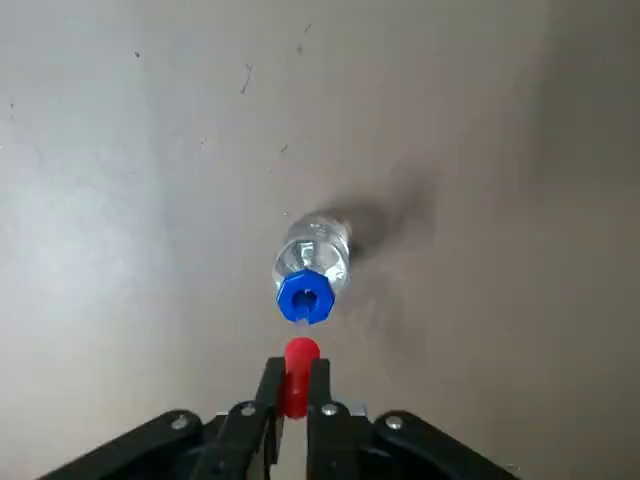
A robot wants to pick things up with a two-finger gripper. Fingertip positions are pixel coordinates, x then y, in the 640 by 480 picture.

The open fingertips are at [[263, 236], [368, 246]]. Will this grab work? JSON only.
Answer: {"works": false, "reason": "slips"}

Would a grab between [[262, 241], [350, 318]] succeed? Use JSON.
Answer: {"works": true}

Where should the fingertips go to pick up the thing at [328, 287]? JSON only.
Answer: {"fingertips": [[265, 271], [356, 280]]}

